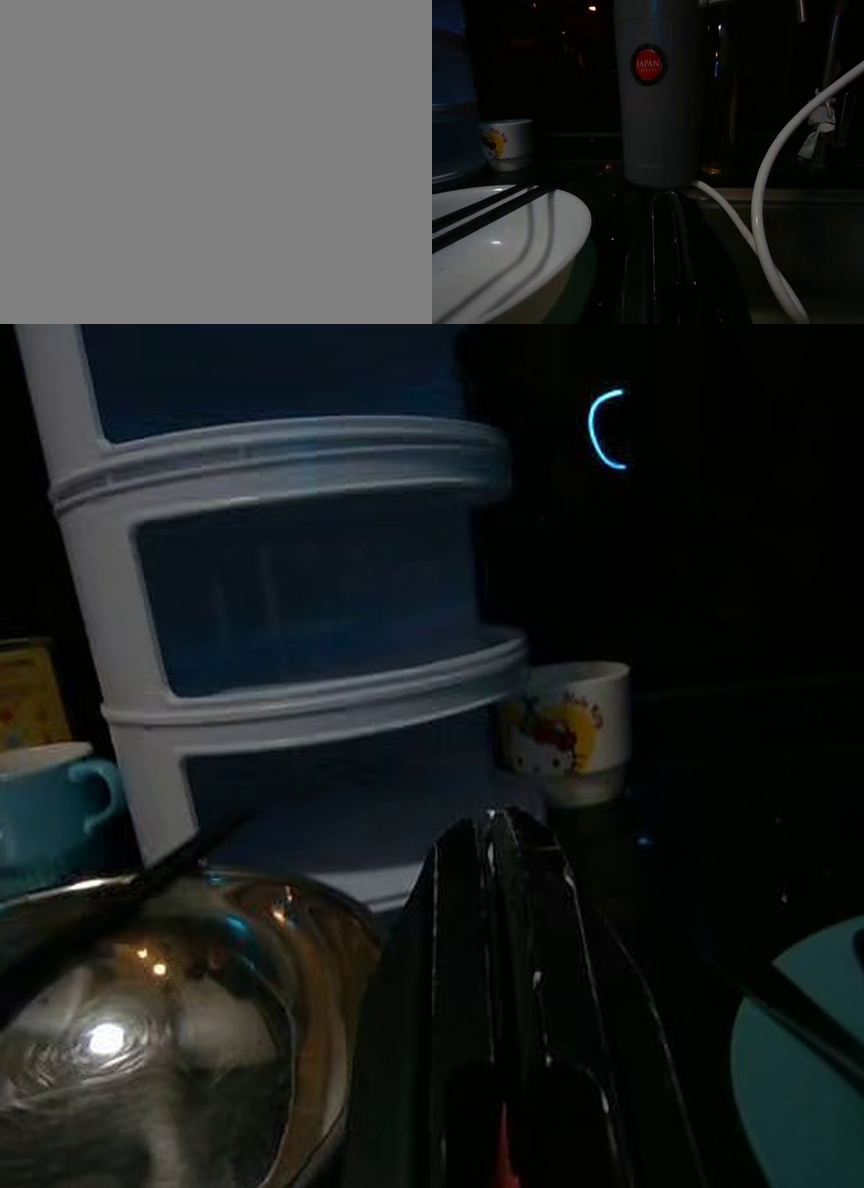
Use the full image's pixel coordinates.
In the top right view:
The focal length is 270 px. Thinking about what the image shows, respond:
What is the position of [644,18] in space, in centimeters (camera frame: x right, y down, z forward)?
(-0.2, -15.9, 31.7)

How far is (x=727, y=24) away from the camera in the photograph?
368mm

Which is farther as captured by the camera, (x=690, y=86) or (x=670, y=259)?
(x=690, y=86)

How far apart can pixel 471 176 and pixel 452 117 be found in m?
0.09

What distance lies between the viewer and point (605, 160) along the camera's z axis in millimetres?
499

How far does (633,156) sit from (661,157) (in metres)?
0.04

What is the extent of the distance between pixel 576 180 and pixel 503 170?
146mm

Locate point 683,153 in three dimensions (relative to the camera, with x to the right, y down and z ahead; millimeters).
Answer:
(50, -2, 363)

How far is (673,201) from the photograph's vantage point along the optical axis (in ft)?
0.29

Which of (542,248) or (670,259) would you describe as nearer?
(670,259)

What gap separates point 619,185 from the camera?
381 mm

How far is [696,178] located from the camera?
39.7cm

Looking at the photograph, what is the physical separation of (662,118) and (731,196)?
6.09 inches

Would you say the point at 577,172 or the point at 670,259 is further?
the point at 577,172

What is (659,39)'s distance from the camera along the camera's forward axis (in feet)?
1.04

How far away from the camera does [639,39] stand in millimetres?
324

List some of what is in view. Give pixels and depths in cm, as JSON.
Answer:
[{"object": "round red label", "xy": [649, 65], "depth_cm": 32.6}, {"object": "grey canister", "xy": [659, 95], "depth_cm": 33.5}]

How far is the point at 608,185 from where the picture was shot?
1.249 ft
